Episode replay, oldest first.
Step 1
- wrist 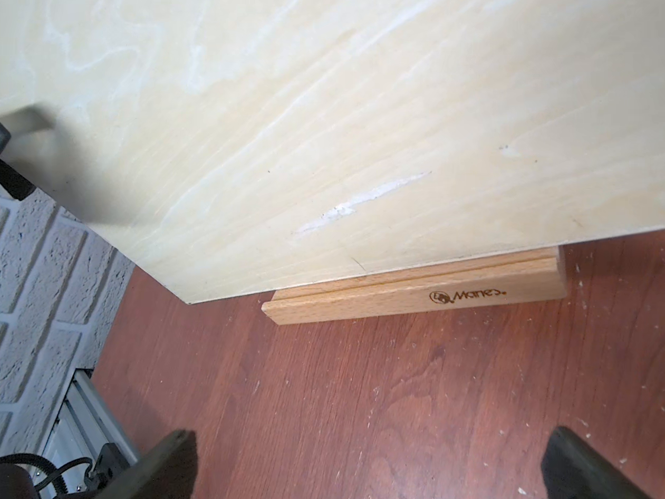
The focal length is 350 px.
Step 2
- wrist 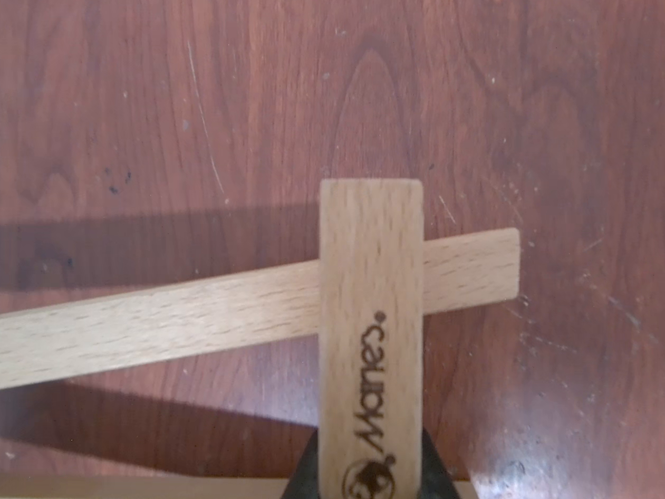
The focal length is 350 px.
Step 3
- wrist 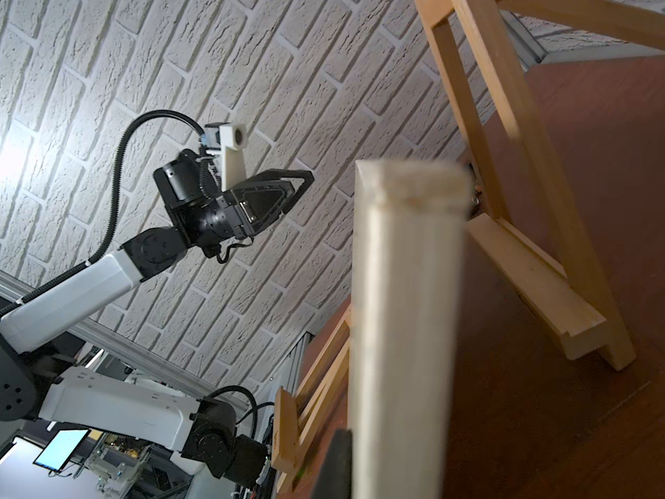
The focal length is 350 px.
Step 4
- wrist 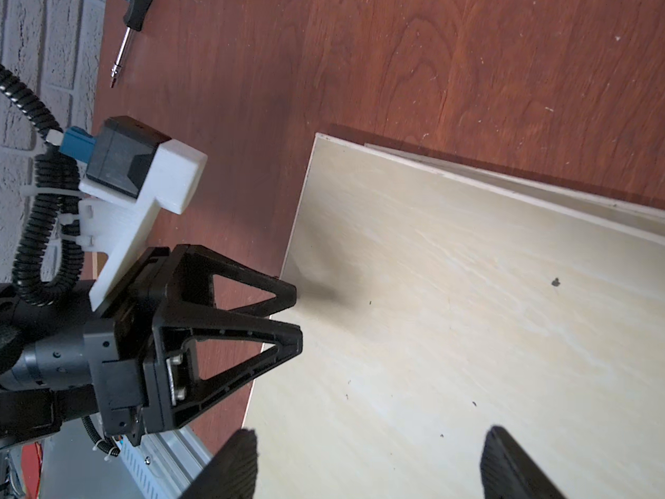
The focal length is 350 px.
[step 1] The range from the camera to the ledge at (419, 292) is 206 millimeters.
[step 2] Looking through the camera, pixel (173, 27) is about 157 millimeters away.
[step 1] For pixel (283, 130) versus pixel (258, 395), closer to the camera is pixel (283, 130).
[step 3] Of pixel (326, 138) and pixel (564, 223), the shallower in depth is pixel (564, 223).
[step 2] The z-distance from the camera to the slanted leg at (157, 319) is 104 millimeters.
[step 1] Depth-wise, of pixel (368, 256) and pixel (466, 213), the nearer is pixel (466, 213).
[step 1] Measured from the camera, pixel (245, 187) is 195 millimeters away.
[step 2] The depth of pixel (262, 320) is 100 millimeters.
